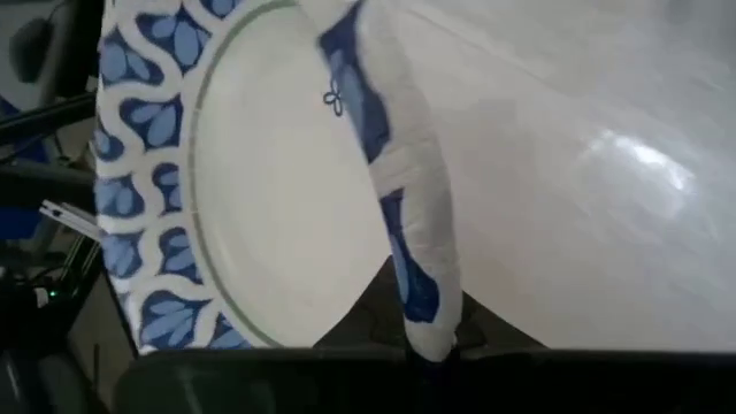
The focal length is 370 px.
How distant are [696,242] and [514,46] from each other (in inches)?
6.45

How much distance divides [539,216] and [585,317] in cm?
6.5

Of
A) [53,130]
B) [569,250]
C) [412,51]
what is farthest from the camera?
[53,130]

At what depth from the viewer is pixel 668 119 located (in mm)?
205

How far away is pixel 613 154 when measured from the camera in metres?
0.218

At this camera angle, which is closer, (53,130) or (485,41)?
(485,41)

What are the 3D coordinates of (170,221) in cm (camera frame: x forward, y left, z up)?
(17.4, 9.4, -0.6)

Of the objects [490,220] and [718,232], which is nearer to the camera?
[718,232]

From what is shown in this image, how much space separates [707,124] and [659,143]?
0.022 metres

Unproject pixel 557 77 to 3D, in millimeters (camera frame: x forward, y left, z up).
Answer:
(242, -123, 86)

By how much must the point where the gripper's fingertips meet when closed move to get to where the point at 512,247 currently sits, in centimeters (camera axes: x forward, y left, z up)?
(13.5, -8.4, -0.7)

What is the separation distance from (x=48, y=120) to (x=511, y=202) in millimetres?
551

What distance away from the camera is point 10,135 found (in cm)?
42.8

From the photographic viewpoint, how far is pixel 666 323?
0.637 feet

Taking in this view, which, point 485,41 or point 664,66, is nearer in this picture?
point 664,66

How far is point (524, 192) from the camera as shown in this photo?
244mm

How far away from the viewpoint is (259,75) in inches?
6.61

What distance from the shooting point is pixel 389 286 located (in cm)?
8.2

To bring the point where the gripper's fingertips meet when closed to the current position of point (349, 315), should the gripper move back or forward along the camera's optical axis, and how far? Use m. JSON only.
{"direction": "back", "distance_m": 0.040}

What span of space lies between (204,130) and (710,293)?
0.862ft

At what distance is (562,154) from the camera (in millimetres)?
234

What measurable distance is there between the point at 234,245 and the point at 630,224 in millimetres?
217

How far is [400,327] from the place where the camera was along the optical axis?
65 mm

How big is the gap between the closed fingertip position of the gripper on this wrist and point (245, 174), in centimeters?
10.3

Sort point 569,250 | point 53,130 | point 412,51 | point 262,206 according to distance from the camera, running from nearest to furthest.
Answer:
1. point 262,206
2. point 569,250
3. point 412,51
4. point 53,130

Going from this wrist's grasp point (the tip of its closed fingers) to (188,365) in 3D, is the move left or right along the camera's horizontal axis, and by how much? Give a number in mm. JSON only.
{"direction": "left", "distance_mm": 27}

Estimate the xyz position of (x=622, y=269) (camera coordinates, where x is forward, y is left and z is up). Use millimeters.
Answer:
(209, -144, -34)
